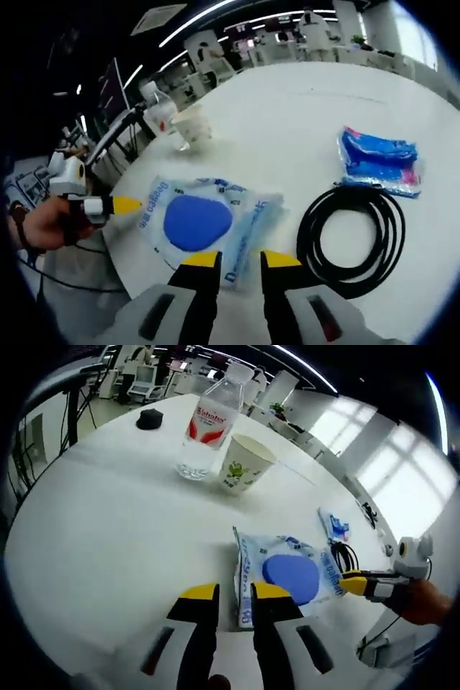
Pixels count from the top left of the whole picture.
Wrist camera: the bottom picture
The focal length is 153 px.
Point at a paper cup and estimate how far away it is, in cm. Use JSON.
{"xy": [244, 463], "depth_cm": 19.5}
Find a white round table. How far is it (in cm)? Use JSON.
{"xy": [107, 532], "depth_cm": 11.6}
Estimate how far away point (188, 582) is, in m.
0.13
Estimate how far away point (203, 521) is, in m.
0.19
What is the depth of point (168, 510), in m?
0.17
